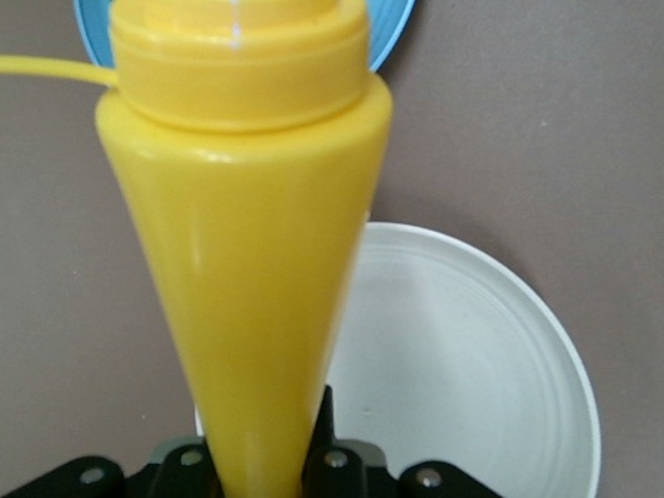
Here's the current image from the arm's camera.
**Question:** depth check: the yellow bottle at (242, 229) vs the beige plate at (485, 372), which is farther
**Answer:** the beige plate

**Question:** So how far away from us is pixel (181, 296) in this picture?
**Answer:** 9.5 cm

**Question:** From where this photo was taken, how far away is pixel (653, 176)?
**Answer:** 26.6 cm

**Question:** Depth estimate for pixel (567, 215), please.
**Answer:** 27.7 cm

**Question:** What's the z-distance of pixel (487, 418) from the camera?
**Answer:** 29.4 cm

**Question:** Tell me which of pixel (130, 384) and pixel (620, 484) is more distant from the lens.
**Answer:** pixel (130, 384)

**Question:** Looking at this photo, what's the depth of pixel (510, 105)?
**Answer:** 27.7 cm

